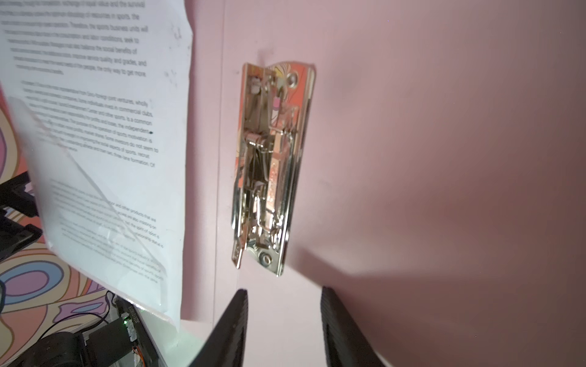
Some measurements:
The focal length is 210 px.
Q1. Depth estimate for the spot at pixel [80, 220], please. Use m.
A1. Maybe 0.206 metres.

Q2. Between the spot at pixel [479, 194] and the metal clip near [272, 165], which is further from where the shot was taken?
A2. My answer is the metal clip near [272, 165].

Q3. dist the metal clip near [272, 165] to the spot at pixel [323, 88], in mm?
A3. Looks like 40 millimetres.

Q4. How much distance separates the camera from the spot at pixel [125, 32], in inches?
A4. The spot at pixel [125, 32] sits about 4.7 inches away.

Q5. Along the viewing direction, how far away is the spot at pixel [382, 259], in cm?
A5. It's 7.8 centimetres away.

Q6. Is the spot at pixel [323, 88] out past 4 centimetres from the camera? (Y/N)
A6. Y

